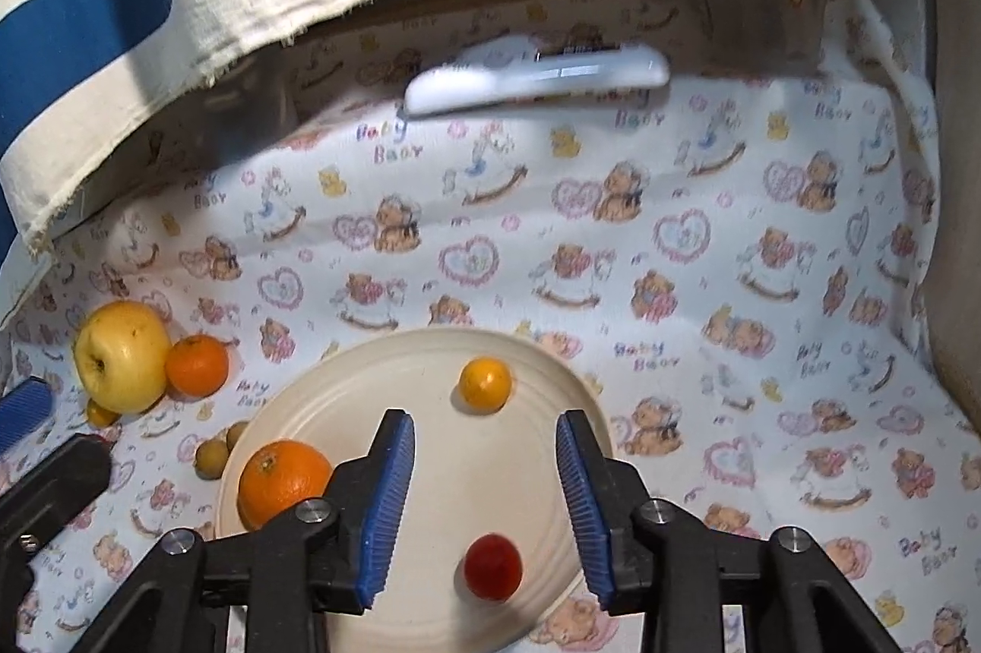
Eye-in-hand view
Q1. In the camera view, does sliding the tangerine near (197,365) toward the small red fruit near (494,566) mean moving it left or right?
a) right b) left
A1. a) right

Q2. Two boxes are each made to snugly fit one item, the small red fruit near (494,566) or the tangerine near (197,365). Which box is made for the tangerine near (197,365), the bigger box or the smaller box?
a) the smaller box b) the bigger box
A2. b) the bigger box

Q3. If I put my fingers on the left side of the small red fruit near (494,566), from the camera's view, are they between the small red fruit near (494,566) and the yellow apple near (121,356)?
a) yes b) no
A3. a) yes

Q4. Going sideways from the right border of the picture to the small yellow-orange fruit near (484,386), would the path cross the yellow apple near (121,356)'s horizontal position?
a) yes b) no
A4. b) no

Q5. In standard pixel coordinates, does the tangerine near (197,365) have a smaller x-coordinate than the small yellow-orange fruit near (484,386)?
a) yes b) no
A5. a) yes

